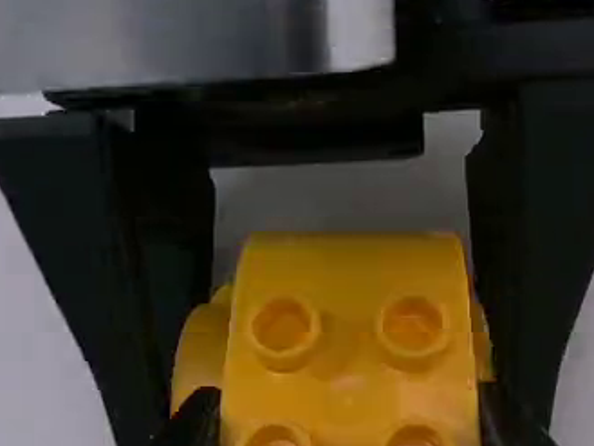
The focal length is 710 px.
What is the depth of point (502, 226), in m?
0.11
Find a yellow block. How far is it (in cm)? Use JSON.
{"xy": [349, 439], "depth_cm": 8.2}
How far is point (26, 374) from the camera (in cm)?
15.5
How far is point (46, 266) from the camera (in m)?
0.11
